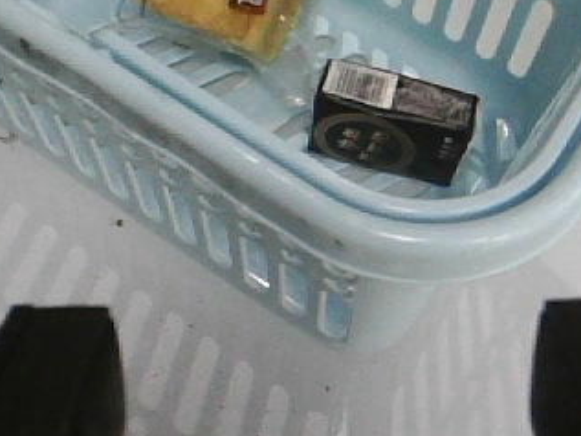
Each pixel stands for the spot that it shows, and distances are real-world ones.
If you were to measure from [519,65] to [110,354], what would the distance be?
1.246 ft

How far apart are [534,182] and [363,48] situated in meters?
0.258

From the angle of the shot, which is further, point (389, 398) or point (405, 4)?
point (405, 4)

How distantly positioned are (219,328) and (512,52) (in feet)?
0.641

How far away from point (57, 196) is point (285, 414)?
151mm

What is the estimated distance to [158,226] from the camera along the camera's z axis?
42.1 centimetres

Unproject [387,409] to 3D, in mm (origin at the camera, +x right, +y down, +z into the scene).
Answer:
(42, 82, 402)

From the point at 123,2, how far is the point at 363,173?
0.167 m

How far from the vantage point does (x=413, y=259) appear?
0.235 m

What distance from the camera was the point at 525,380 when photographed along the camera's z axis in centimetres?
41.2

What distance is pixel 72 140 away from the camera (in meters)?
0.391

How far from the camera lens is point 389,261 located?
23.6 centimetres

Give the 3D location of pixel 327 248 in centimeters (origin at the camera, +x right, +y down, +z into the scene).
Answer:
(1.0, 0.8, 24.0)

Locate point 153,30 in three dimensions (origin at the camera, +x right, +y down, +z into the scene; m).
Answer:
(-0.075, -0.102, 0.484)

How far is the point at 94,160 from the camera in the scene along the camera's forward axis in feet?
1.292

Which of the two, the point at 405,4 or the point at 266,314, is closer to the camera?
the point at 266,314

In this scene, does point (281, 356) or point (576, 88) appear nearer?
point (576, 88)

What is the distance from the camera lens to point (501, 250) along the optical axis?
0.775 ft

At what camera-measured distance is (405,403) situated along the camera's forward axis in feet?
1.326

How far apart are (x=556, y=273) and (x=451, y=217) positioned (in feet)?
0.722

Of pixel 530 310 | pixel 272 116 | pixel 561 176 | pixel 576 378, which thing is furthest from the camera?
pixel 272 116

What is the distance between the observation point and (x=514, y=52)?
44.9 cm

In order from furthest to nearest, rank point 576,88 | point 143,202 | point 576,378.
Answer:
point 143,202
point 576,88
point 576,378
